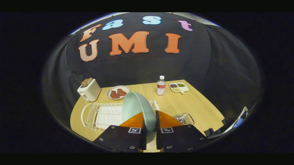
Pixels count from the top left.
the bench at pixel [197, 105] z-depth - 43.8 cm
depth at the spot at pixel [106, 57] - 57.7 cm
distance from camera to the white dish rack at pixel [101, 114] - 38.4 cm
